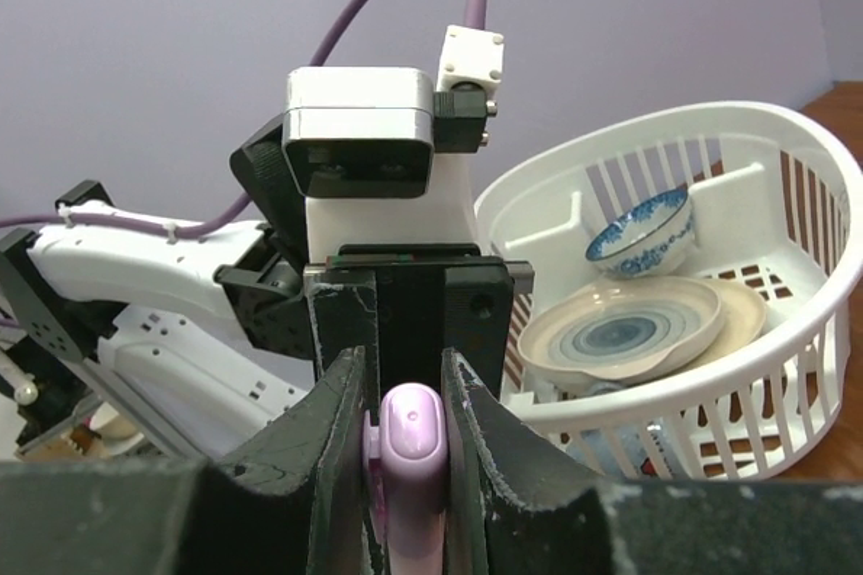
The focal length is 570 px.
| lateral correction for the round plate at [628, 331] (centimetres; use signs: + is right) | 20.5 |
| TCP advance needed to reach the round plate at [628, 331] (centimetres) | 23.4 |
